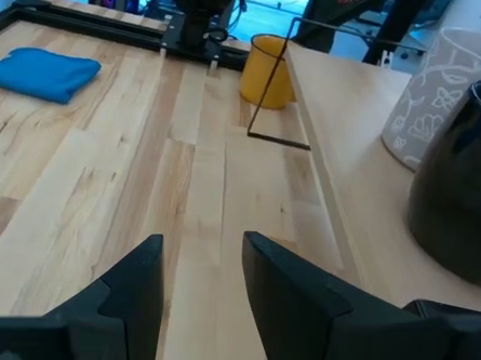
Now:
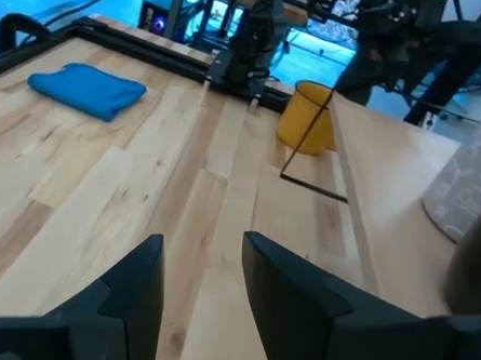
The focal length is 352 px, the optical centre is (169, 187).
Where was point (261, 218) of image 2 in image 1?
[232, 180]
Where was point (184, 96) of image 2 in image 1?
[141, 68]
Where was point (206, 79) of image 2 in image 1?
[162, 46]
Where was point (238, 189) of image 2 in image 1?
[206, 154]
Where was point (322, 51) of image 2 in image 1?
[280, 4]
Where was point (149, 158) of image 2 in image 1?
[113, 135]
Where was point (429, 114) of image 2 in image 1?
[386, 52]
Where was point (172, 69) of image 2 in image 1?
[125, 41]
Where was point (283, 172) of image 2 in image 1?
[250, 130]
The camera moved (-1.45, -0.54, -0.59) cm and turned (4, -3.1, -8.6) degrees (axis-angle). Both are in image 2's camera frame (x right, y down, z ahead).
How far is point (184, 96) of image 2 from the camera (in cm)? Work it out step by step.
Same point in image 1: (141, 68)
Lens distortion: small
Corrected for the turn = (141, 68) rotated by (-4, 3.1, 8.6) degrees = (176, 94)
Shift in x = 176 - 184 = -8 px, too small to triangulate
Depth by eye: about 68.5 cm
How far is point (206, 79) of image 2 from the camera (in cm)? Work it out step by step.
Same point in image 1: (162, 46)
Lens distortion: small
Corrected for the turn = (162, 46) rotated by (-4, 3.1, 8.6) degrees = (200, 75)
Shift in x = 200 - 206 = -6 px, too small to triangulate
Depth by eye: about 73.5 cm
